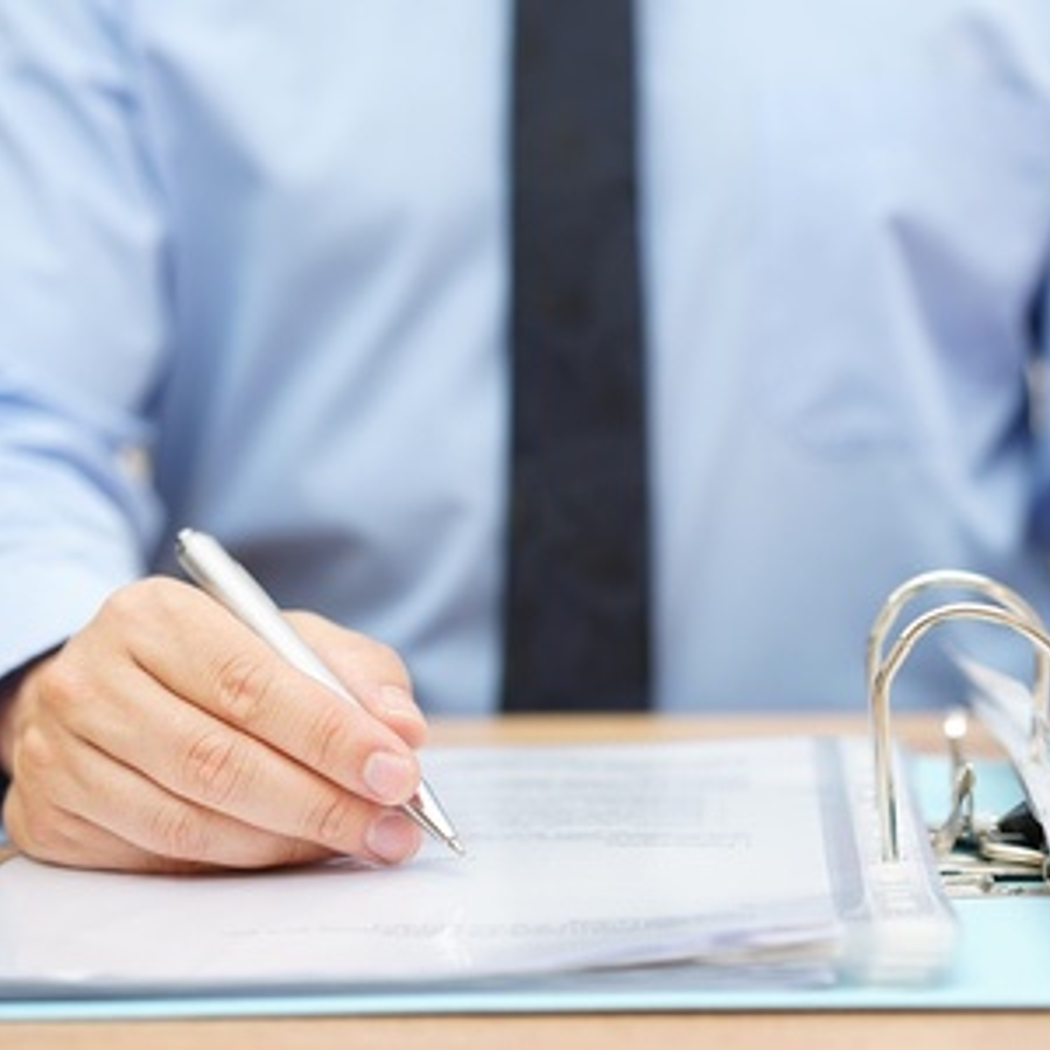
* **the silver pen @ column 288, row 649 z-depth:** 78.7 centimeters
